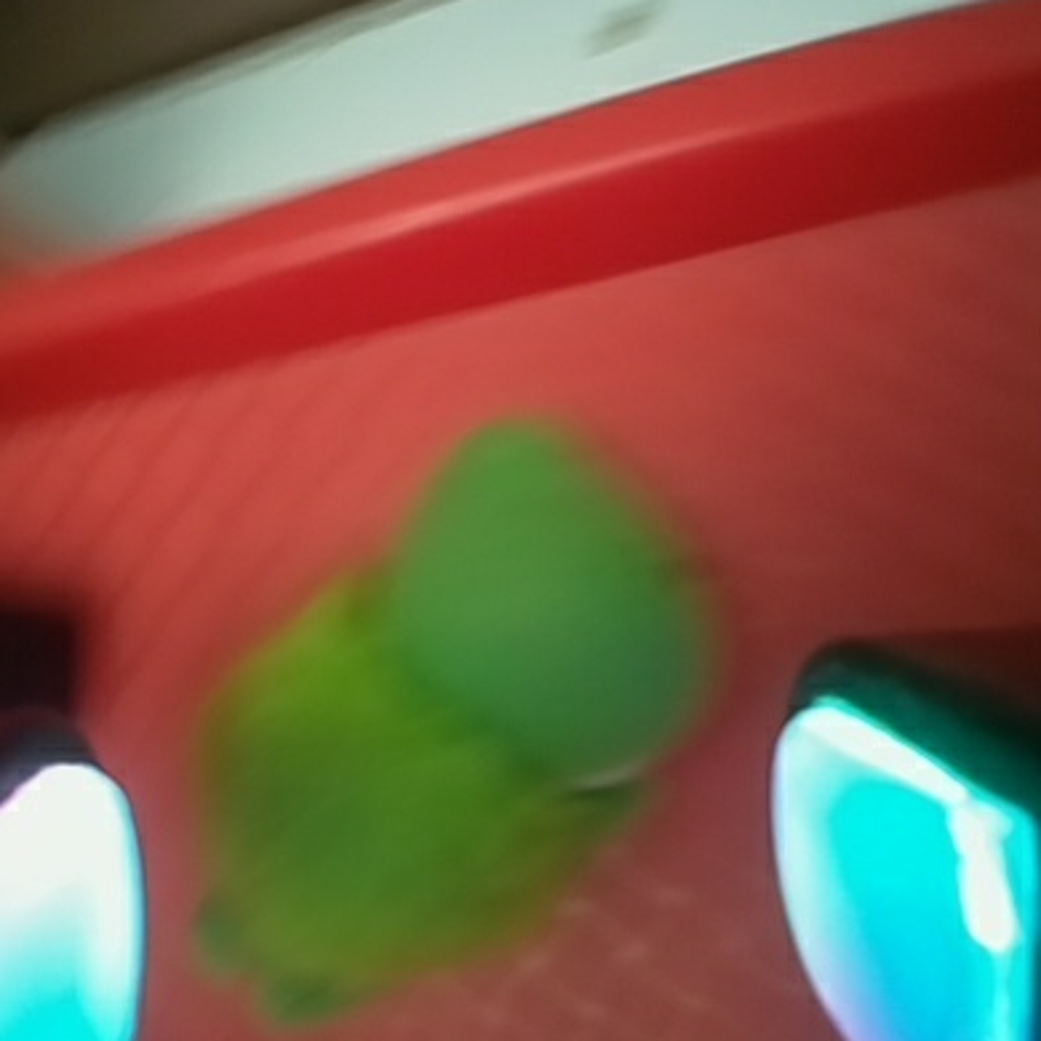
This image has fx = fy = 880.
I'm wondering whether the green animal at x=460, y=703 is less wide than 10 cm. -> Yes.
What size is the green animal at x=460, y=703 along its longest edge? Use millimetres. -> Around 82 mm.
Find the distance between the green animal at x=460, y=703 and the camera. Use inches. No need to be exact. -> Around 4 in.
